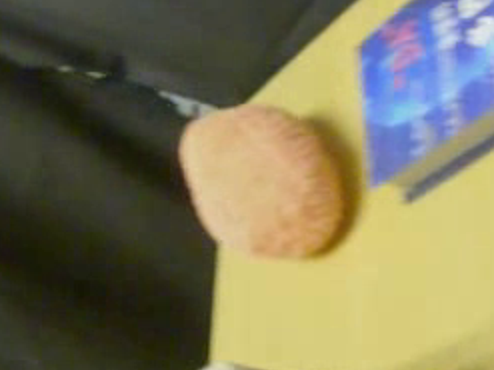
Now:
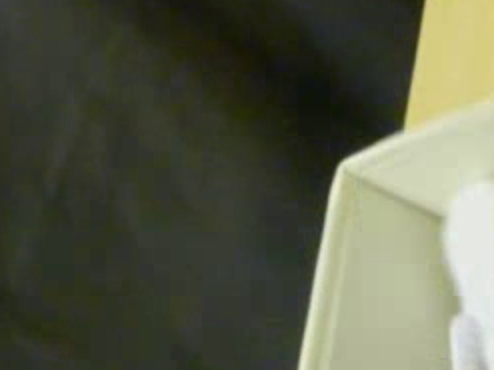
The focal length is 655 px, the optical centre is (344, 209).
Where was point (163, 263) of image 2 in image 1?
out of view
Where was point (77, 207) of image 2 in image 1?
out of view
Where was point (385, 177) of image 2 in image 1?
out of view
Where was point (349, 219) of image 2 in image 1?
out of view
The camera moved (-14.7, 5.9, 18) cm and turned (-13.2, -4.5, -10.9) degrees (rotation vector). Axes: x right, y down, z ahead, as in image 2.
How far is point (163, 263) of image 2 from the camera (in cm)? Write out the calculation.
Same point in image 1: out of view, so can't triangulate
Depth ≈ 51.6 cm
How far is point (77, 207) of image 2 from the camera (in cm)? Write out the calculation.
Same point in image 1: out of view, so can't triangulate
Depth ≈ 48.3 cm
